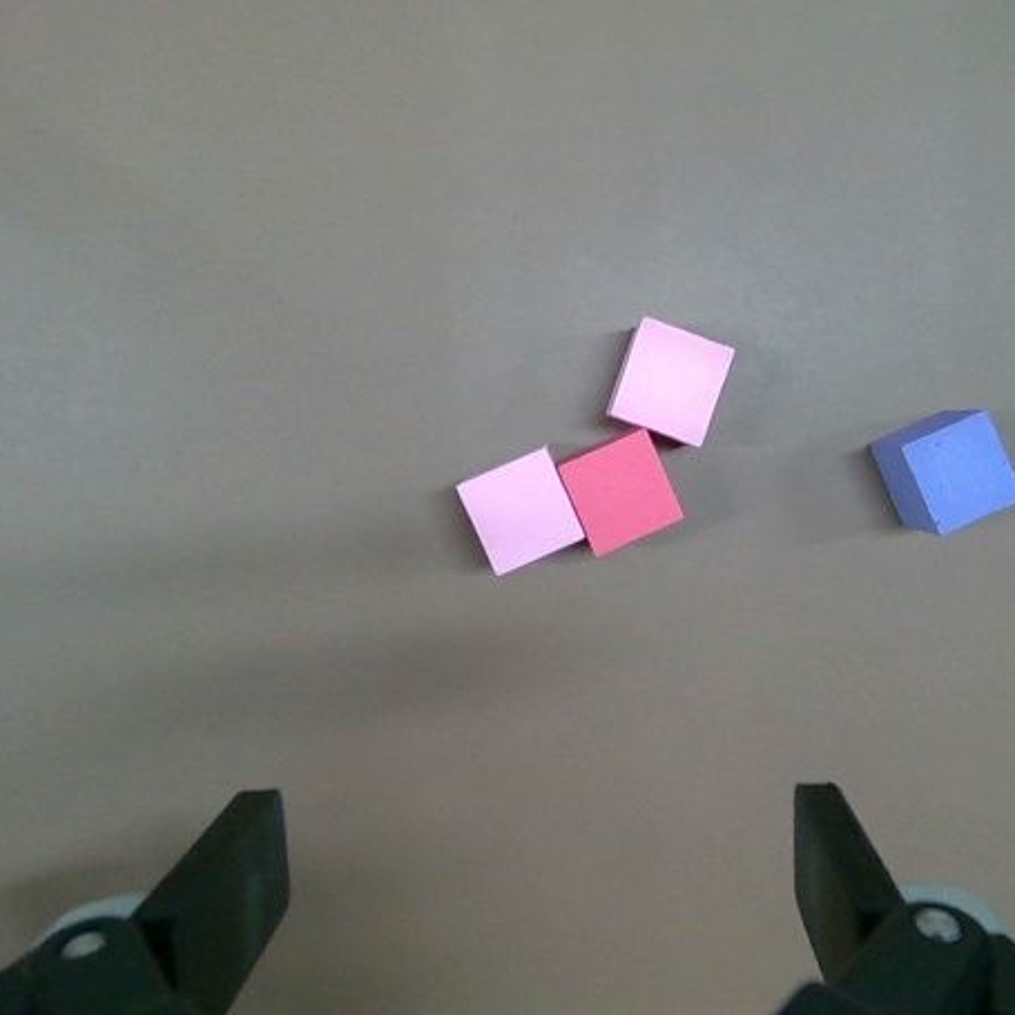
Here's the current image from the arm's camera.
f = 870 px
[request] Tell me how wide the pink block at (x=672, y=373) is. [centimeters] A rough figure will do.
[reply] 6cm.
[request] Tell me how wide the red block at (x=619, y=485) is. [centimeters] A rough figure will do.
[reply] 6cm.
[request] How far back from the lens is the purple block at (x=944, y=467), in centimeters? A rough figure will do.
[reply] 53cm.
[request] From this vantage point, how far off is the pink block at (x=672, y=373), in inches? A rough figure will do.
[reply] 20in.
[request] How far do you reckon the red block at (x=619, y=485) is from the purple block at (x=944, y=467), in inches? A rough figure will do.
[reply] 8in.
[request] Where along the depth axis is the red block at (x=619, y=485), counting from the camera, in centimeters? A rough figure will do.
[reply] 52cm.
